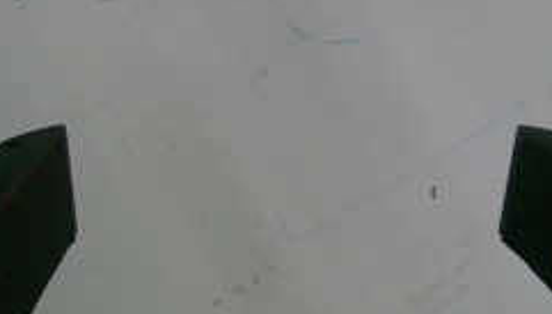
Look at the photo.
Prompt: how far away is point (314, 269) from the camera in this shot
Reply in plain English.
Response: 9.7 inches.

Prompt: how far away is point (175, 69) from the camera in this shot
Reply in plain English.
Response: 9.4 inches.

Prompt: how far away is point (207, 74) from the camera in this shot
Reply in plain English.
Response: 9.5 inches.

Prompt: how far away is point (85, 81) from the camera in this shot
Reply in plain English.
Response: 9.0 inches.

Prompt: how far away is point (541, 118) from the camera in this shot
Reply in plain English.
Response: 11.0 inches.

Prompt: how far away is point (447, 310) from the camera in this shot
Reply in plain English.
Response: 10.2 inches.

